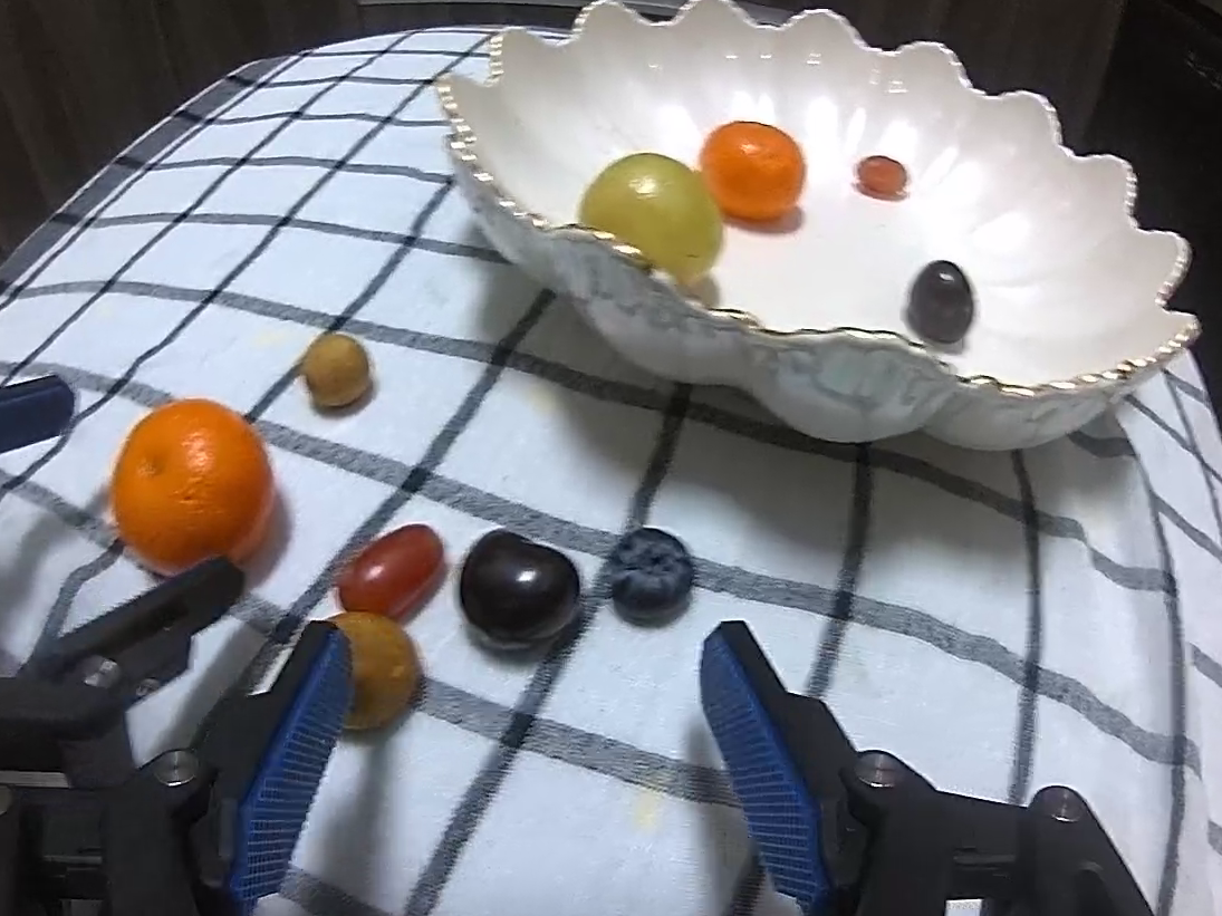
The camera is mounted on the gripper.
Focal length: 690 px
[request] In the image, to move the cherry to the scalloped white bowl near x=852, y=393, is the direction down or up?
[reply] Up.
[request] Does the cherry have a width above 6cm? Answer yes or no.
[reply] No.
[request] If the robot picked up the scalloped white bowl near x=852, y=393, would it need to carry it left or right to reach the cherry?
[reply] Left.
